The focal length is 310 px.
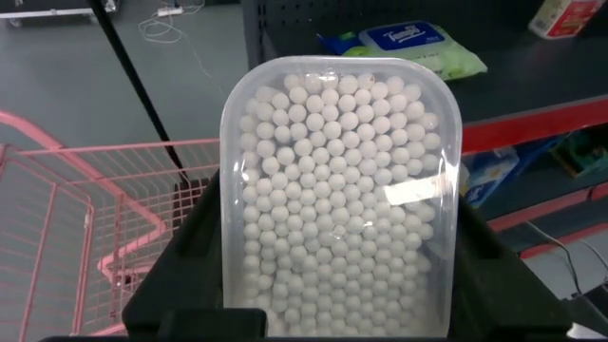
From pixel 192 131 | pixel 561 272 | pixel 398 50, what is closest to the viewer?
pixel 398 50

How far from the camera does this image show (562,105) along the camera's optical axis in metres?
0.430

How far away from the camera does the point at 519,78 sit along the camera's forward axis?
1.520 ft

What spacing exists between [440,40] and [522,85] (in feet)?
0.512

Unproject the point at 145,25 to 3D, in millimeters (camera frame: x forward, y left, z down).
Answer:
(2085, 1065, -1015)

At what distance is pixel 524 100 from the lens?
430mm

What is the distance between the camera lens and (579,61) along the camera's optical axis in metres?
0.506

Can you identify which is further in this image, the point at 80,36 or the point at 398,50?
the point at 80,36

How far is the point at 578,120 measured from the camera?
446 millimetres

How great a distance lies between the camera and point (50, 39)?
195.0 cm

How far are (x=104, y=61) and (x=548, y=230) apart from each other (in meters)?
2.418

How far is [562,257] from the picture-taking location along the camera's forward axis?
1.209 meters

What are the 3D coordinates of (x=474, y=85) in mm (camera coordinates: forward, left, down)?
(444, -242, -129)

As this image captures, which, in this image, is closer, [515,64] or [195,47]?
[515,64]

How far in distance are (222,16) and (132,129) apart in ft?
3.545

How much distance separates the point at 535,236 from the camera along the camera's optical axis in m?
1.177

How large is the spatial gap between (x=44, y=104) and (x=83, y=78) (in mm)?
251

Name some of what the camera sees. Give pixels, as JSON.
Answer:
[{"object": "swab tub", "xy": [339, 190]}]
